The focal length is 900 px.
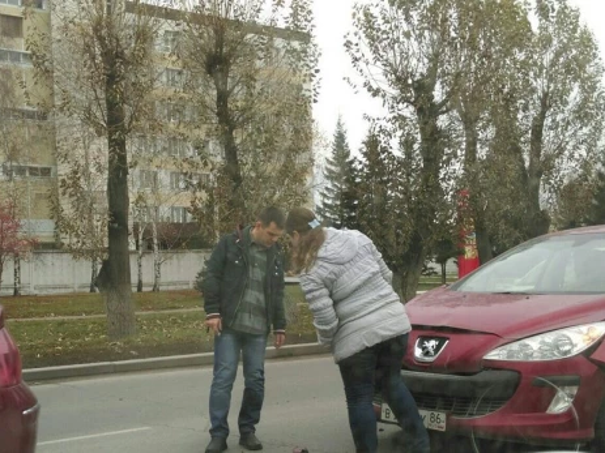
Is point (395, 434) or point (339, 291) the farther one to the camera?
point (395, 434)

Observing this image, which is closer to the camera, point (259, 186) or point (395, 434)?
point (395, 434)

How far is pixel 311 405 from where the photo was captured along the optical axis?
906cm

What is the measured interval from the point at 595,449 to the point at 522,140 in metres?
26.4

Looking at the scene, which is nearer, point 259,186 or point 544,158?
point 259,186

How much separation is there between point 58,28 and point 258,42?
3.97 metres

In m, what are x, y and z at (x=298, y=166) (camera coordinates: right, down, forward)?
(-0.08, -1.23, 18.42)

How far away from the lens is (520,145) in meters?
30.8

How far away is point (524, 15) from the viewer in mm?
31015

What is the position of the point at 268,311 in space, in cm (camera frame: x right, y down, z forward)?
(-26, 65, 692)

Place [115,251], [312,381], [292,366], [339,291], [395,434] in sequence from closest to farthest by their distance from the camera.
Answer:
[339,291]
[395,434]
[312,381]
[292,366]
[115,251]

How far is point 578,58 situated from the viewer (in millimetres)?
34696

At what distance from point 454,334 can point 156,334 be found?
36.2ft

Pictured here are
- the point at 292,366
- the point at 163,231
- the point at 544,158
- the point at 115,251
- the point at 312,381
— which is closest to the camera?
the point at 312,381

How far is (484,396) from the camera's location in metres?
5.64

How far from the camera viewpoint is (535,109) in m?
34.5

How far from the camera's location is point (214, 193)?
1775 cm

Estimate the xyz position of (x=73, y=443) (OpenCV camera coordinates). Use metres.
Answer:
(-1.91, 1.82, 7.53)

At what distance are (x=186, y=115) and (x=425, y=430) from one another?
13461mm

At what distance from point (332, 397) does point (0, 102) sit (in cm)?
2999

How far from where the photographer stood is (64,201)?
744 inches

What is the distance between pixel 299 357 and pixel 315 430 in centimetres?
669

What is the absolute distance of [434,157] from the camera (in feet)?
71.4
